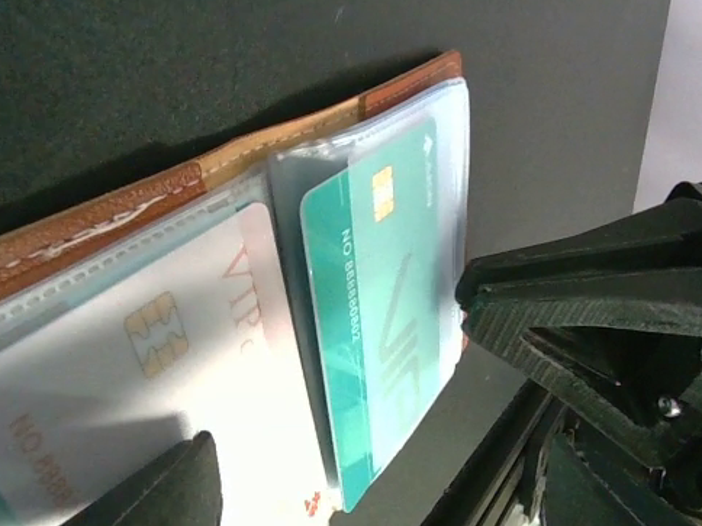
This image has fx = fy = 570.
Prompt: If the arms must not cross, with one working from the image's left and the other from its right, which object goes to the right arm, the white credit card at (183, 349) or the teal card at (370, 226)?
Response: the teal card

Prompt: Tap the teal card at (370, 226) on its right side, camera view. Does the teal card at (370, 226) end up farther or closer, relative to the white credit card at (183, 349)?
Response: closer

